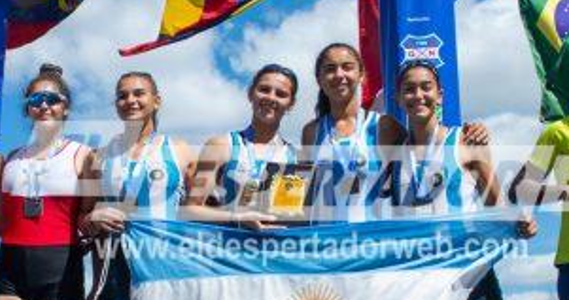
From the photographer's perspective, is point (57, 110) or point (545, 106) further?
point (545, 106)

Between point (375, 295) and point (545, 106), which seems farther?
point (545, 106)

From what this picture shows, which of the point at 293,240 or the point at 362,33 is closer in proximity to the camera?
the point at 293,240

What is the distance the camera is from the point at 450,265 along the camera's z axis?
14.7 ft

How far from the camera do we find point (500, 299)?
4421mm

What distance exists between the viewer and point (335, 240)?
4665 millimetres

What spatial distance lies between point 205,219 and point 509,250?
143cm

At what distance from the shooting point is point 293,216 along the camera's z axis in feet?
15.9

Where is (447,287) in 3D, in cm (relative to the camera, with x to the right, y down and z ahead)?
(72, 61, 441)

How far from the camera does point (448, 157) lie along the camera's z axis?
15.2 feet

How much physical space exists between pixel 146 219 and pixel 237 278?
52 centimetres

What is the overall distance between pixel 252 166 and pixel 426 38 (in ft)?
5.60

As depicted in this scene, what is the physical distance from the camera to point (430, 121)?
15.2 ft

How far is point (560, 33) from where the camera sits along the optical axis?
24.8ft

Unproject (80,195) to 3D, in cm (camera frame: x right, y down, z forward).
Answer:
(-99, 22, 496)

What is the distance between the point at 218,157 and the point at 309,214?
0.52 m

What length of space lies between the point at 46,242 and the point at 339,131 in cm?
149

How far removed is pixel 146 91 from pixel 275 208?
2.83 feet

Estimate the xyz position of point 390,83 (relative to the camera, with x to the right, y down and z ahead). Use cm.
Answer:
(66, -41, 631)

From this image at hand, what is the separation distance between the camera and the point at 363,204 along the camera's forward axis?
481 cm

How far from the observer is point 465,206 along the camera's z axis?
15.2 ft
